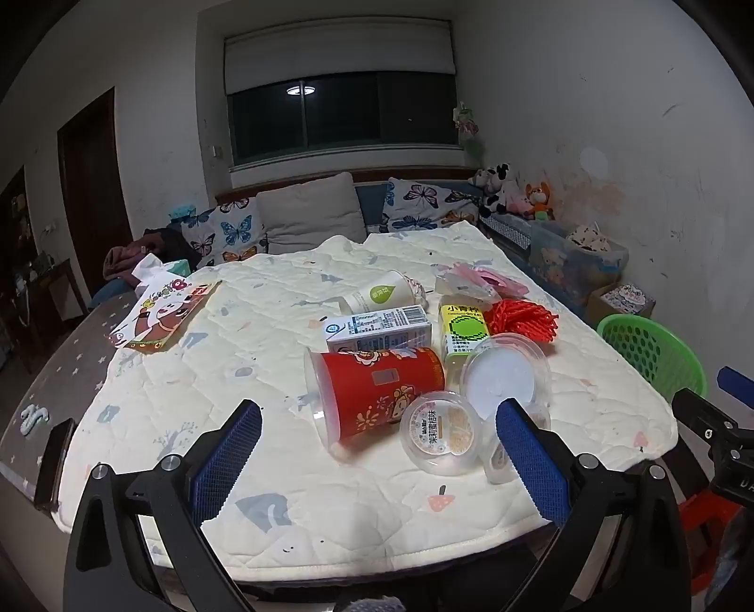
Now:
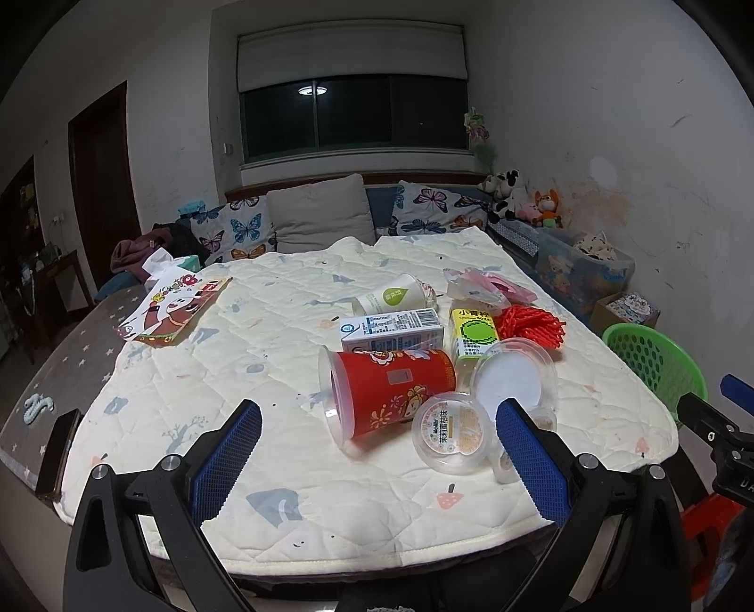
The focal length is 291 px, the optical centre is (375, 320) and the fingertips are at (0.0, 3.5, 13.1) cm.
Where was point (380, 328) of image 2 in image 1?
[366, 327]
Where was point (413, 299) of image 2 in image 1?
[401, 296]
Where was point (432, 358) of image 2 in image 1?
[419, 356]
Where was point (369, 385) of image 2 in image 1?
[354, 386]
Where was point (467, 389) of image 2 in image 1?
[456, 387]
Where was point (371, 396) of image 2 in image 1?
[356, 397]
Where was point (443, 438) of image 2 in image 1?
[433, 438]
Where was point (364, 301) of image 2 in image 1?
[351, 299]
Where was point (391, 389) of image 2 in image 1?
[376, 389]
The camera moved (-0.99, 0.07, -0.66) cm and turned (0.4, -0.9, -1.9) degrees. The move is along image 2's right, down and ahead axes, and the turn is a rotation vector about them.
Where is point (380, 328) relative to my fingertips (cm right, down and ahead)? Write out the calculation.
Same point in image 1: (366, 327)
Lens distortion: small
Corrected for the turn = (366, 327) rotated by (-0.4, 0.9, 1.9) degrees = (370, 329)
Disparity in x = 370 - 380 = -10 px
Pixels from centre = 370 - 375 = -5 px
Depth = (focal length * move right - pixels from centre * move ahead) / disparity = (291 * (-0.99) - (-5) * (-0.66)) / (-10) = (-288.09 - 3.3) / (-10) = -291.39 / (-10) = 29.1 cm
Right of the camera = (x - centre x) * depth / focal length = (380 - 375) * 29.1 / 291 = 0.5 cm
Down from the camera = (y - centre y) * depth / focal length = (328 - 320) * 29.1 / 291 = 0.8 cm
Offset = (right, down, depth) - fingertips = (0.5, 0.8, 29.1) - (0.0, 3.5, 13.1) = (0.5, -2.7, 16.0) cm
Between the fingers? no
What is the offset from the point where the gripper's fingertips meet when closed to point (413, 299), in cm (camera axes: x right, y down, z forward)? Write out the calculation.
Same point in image 1: (401, 296)
Lens distortion: small
Corrected for the turn = (401, 296) rotated by (-0.4, 0.9, 1.9) degrees = (406, 299)
Disparity in x = 406 - 413 = -7 px, too small to triangulate
Depth: about 38.1 cm
Right of the camera = (x - centre x) * depth / focal length = (413 - 375) * 38.1 / 291 = 5.0 cm
Down from the camera = (y - centre y) * depth / focal length = (299 - 320) * 38.1 / 291 = -2.7 cm
Offset = (right, down, depth) - fingertips = (5.0, -2.7, 38.1) - (0.0, 3.5, 13.1) = (5.0, -6.2, 25.0) cm
Between the fingers? no
